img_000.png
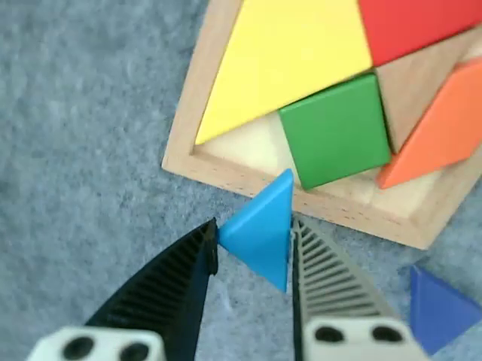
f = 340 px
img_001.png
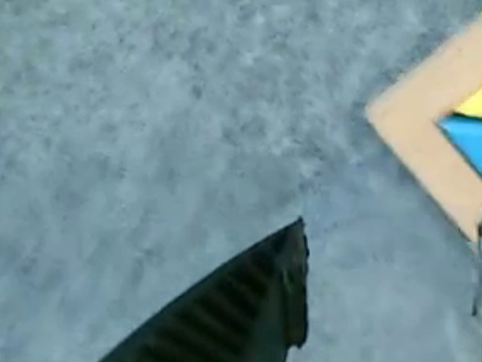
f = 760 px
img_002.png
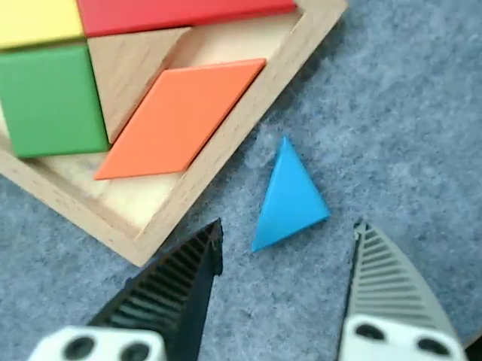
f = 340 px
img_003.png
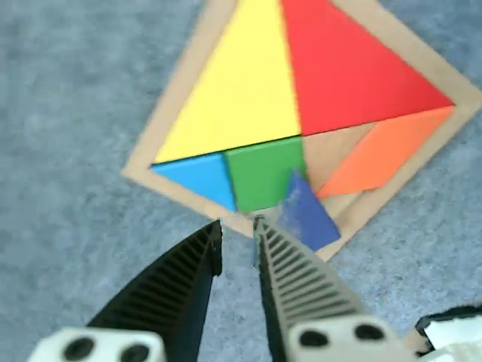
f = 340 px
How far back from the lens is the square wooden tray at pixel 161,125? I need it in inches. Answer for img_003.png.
5.9 in
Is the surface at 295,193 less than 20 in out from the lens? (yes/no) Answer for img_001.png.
Yes
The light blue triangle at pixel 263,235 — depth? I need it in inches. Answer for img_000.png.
4.7 in
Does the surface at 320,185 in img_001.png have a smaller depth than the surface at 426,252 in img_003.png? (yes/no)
Yes
